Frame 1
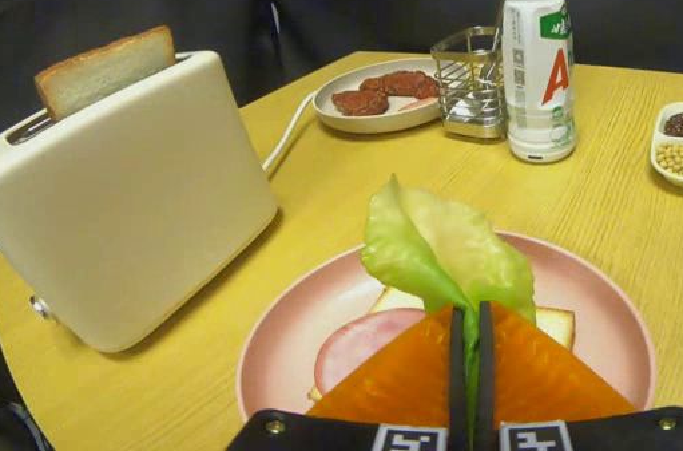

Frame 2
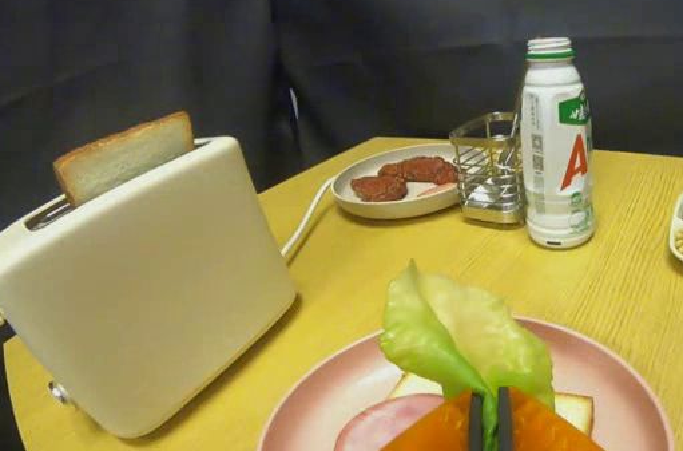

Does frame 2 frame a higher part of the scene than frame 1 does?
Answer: yes
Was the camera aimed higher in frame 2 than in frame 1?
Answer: yes
